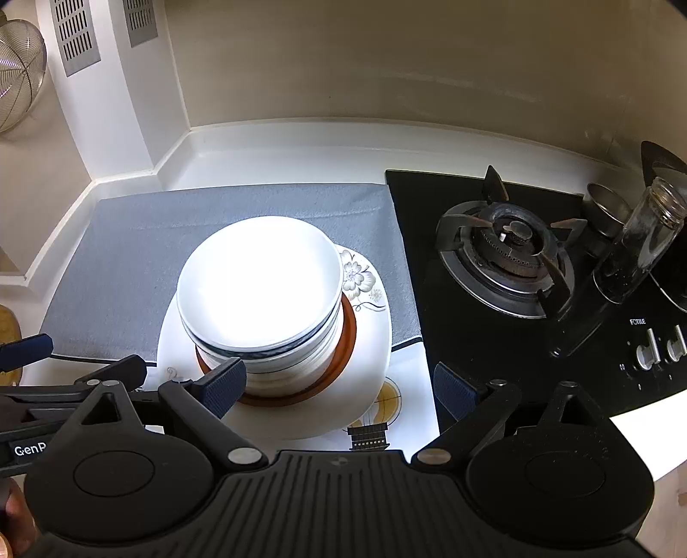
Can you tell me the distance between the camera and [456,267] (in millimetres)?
368

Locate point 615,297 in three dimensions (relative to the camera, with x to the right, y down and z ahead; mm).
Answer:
(397, 13, 338)

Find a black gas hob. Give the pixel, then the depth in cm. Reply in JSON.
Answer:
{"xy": [510, 257], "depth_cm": 33.3}

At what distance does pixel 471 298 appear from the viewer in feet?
1.13

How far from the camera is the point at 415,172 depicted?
1.627ft

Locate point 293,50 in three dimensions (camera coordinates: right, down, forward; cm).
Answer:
(-7.8, -38.7, 41.2)

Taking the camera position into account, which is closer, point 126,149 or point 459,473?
point 459,473

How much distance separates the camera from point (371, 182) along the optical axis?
0.48 meters

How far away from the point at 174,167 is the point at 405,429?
53.3 cm

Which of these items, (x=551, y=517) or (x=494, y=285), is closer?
(x=551, y=517)

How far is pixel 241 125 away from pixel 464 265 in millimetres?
451

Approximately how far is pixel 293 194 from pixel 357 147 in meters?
0.18

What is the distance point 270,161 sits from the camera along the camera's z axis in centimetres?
52.1

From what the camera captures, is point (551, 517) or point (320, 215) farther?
point (320, 215)

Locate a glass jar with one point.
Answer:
(639, 244)

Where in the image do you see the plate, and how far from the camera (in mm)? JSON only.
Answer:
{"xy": [365, 326], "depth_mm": 284}

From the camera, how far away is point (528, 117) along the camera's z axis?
47.4 centimetres

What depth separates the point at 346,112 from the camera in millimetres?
508

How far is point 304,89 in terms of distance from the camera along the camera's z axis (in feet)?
1.55

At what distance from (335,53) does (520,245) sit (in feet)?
1.33
